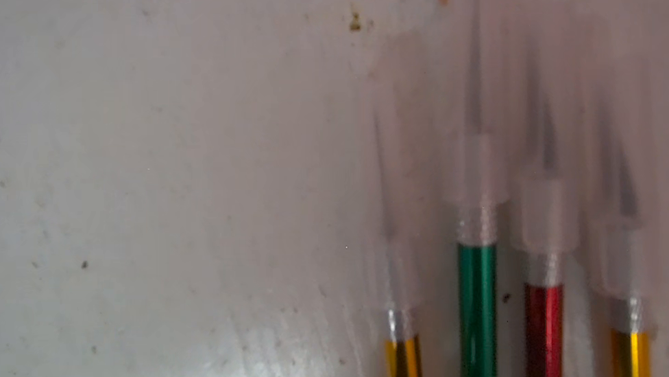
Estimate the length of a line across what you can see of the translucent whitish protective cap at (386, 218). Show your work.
Physical size ≈ 5.4 cm
Endpoints: (371, 78), (400, 339)
Size in the image = sqrt((400 - 371)^2 + (339 - 78)^2) = 263 px
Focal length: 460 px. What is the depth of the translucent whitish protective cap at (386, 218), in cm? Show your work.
Distance = focal length * physical size / size in the image = 460 * 5.4 / 263 = 9.4 cm
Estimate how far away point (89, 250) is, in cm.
10.8
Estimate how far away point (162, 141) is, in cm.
10.1
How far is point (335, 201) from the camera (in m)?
0.100
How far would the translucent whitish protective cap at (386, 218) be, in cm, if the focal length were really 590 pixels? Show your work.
Distance = focal length * physical size / size in the image = 590 * 5.4 / 263 = 12.1 cm
